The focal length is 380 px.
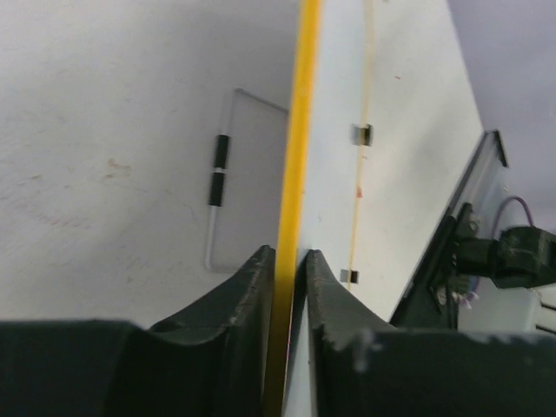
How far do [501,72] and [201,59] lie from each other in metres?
0.602

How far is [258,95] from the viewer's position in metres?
0.334

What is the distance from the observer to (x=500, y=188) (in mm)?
767

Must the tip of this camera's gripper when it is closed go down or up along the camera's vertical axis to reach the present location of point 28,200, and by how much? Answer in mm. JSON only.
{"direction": "up", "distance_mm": 23}

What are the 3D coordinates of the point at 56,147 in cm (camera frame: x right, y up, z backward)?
(-13.2, 3.7, -23.2)

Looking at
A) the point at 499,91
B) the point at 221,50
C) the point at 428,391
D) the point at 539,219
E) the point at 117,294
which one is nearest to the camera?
the point at 428,391

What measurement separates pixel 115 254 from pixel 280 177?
158 millimetres

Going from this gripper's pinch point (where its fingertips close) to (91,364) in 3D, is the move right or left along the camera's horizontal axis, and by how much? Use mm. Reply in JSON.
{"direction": "left", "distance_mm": 20}

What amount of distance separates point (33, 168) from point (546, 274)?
56.9 cm

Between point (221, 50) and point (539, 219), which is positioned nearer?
point (221, 50)

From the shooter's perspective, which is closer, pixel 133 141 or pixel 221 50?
pixel 133 141

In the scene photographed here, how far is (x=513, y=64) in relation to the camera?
0.635m

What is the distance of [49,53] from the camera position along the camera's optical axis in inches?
9.03

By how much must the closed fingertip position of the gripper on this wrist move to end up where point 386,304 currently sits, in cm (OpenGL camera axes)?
(13.5, -10.4, -32.3)

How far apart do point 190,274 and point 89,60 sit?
16.0 centimetres

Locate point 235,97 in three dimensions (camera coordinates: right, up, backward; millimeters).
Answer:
(-35, 93, -318)

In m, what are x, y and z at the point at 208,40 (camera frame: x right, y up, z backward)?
(-0.055, 0.132, -0.300)

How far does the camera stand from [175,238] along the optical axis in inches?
11.11

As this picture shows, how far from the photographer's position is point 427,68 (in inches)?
21.48

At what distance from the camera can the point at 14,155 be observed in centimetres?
21.8

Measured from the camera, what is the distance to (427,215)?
0.547m

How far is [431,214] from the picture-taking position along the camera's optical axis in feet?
1.825

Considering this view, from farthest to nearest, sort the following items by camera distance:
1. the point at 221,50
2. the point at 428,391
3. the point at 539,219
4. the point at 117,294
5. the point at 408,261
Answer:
the point at 539,219 → the point at 408,261 → the point at 221,50 → the point at 117,294 → the point at 428,391

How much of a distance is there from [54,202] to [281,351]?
0.184m

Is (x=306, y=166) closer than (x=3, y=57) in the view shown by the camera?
Yes

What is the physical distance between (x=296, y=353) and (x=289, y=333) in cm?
1.0

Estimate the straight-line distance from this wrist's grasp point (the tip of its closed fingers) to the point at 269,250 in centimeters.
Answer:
1.4
